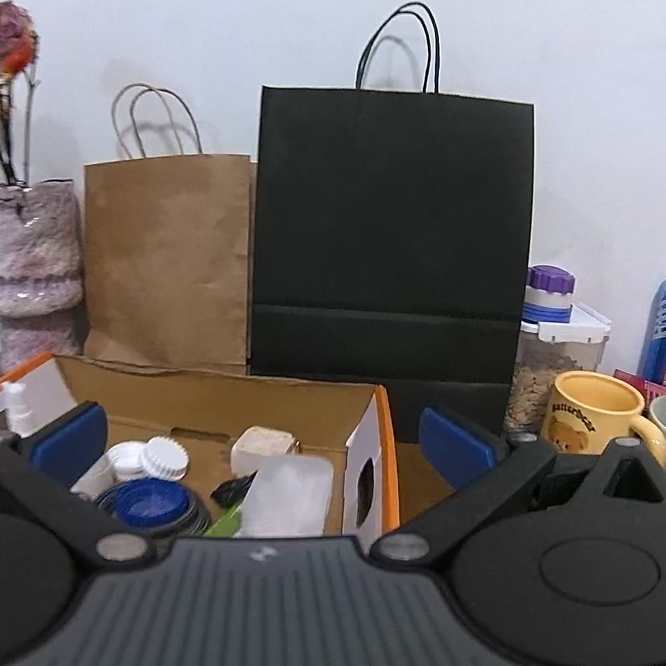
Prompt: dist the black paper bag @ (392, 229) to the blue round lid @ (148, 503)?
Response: 12 inches

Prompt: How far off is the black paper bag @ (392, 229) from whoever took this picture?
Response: 16 inches

